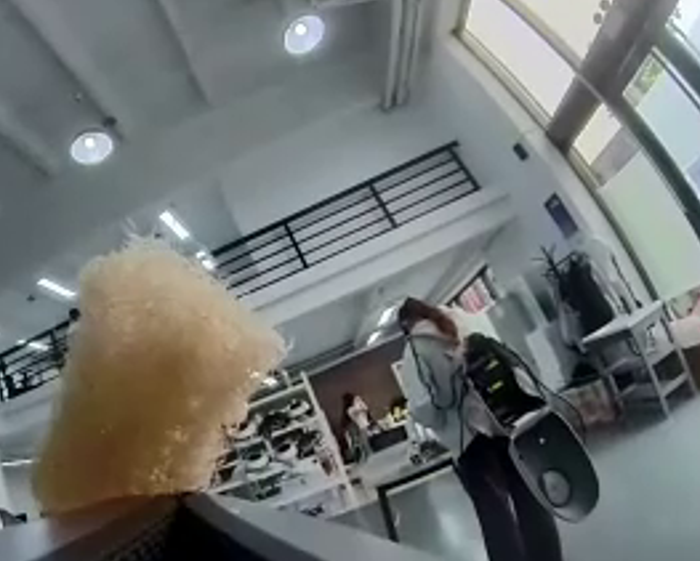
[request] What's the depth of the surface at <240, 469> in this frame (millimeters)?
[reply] 4579 millimeters
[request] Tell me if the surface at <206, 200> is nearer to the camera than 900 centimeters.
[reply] yes
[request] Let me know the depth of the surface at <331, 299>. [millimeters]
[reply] 5080 millimeters
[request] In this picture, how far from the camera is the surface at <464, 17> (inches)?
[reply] 187.8 inches
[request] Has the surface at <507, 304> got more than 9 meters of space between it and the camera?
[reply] no
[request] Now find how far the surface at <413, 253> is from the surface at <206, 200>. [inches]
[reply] 130.8 inches
